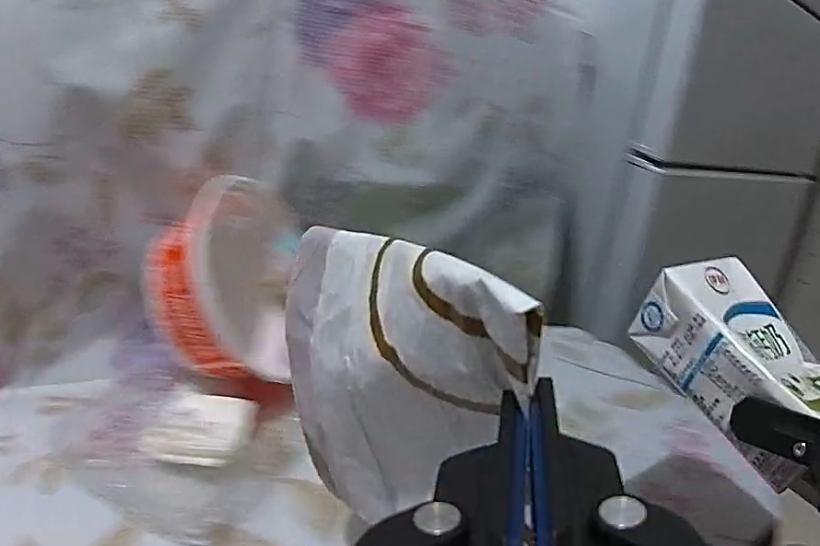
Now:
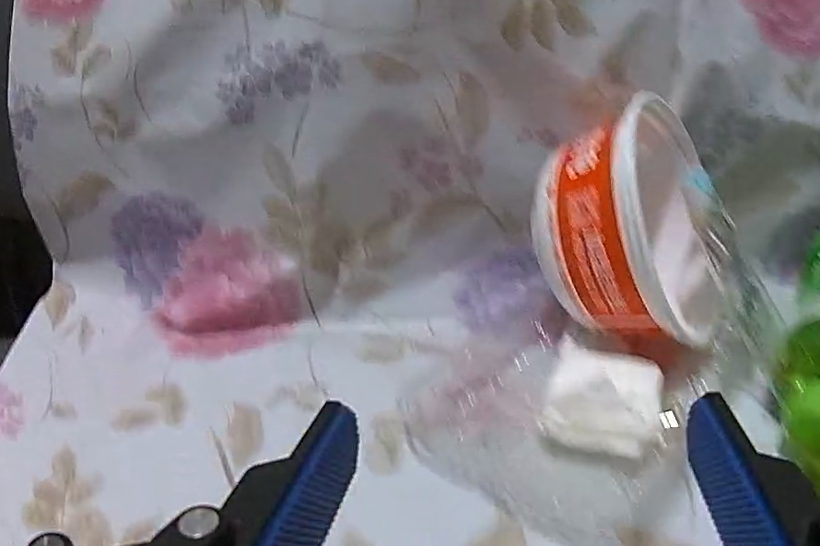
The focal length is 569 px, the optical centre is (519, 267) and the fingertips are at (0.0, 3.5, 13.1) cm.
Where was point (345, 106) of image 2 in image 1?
[11, 206]
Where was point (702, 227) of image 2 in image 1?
[280, 283]
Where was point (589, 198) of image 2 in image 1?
[175, 268]
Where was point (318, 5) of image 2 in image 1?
out of view
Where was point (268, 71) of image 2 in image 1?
out of view
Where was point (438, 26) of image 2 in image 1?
[75, 135]
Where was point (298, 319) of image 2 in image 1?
out of view
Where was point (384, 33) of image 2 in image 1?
[36, 145]
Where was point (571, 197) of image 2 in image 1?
[164, 268]
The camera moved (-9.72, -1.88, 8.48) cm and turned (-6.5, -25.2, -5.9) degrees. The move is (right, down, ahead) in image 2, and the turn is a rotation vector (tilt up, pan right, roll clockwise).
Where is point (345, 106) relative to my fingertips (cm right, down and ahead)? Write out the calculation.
Same point in image 1: (11, 206)
Lens distortion: too large to triangulate
Depth by eye: about 30.0 cm
Right of the camera: about -9.8 cm
Down from the camera: about -9.1 cm
From the fingertips = (right, down, depth) - fingertips = (-9.8, -9.1, 30.0) - (0.0, 3.5, 13.1) = (-9.8, -12.6, 16.9) cm
Is that point where the fingertips would close? no
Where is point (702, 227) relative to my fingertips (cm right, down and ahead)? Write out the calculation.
Same point in image 1: (280, 283)
Lens distortion: too large to triangulate
Depth by eye: about 32.9 cm
Right of the camera: about 11.0 cm
Down from the camera: about -2.4 cm
From the fingertips = (right, down, depth) - fingertips = (11.0, -2.4, 32.9) - (0.0, 3.5, 13.1) = (11.0, -5.9, 19.8) cm
Is that point where the fingertips would close? no
